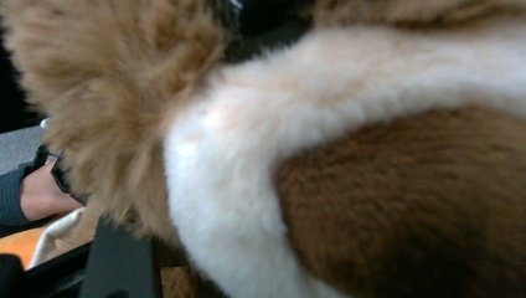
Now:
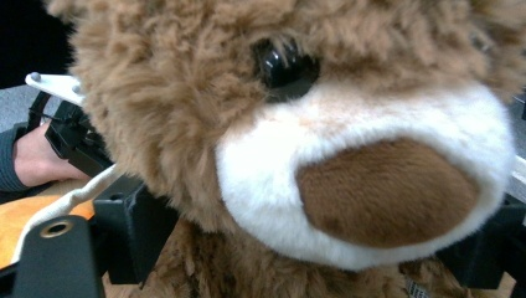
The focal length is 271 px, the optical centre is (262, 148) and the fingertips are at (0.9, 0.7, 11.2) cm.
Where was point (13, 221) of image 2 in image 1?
[19, 250]
